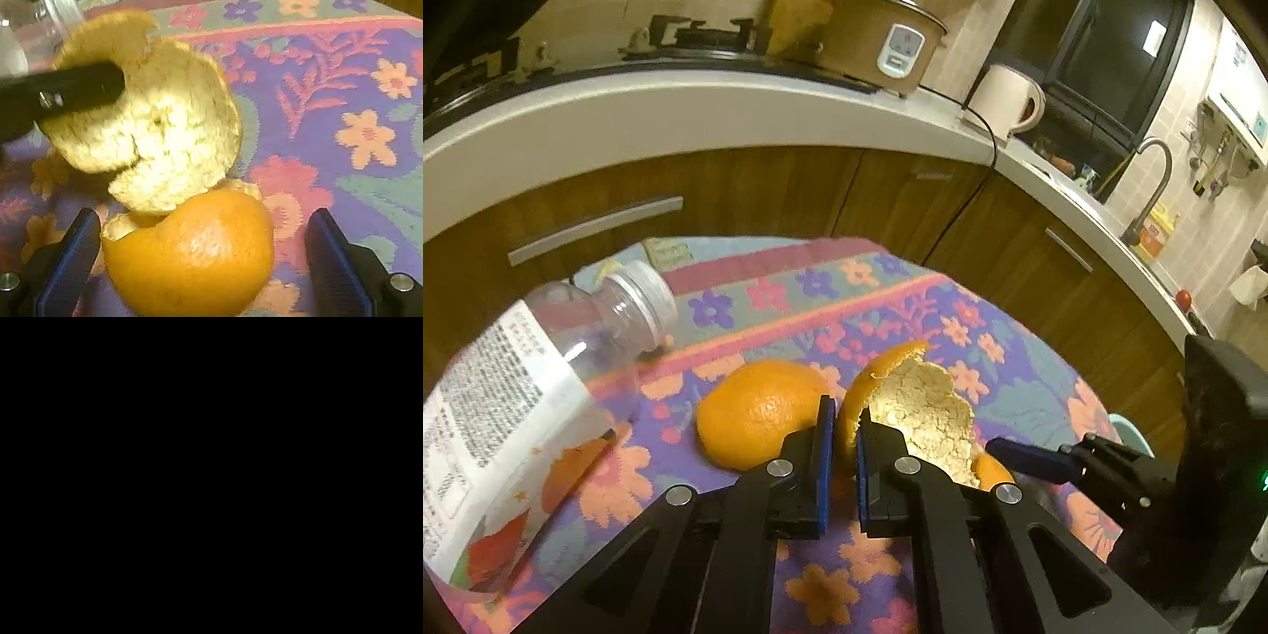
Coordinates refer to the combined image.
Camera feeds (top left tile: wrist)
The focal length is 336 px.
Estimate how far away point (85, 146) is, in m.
0.128
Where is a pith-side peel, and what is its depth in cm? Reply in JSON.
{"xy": [164, 126], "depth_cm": 13.7}
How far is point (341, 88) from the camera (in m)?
0.163
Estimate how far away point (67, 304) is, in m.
0.082
